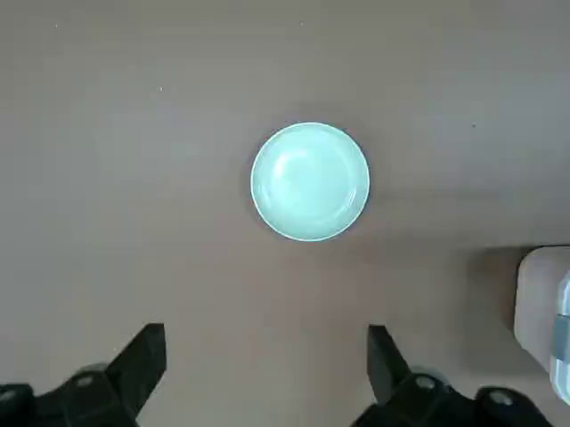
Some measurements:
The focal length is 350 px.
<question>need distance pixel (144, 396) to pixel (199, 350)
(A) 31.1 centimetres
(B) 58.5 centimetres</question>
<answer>B</answer>
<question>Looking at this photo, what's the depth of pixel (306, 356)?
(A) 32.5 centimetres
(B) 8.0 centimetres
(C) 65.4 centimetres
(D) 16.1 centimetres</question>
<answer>C</answer>
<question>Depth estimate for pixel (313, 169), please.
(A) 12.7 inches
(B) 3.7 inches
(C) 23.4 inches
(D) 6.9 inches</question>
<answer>C</answer>
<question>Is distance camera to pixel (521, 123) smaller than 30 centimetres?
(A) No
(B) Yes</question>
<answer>A</answer>
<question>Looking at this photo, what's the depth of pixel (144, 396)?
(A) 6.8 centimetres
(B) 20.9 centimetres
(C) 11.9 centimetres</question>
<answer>C</answer>
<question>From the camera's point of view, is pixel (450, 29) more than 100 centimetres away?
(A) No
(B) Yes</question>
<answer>A</answer>
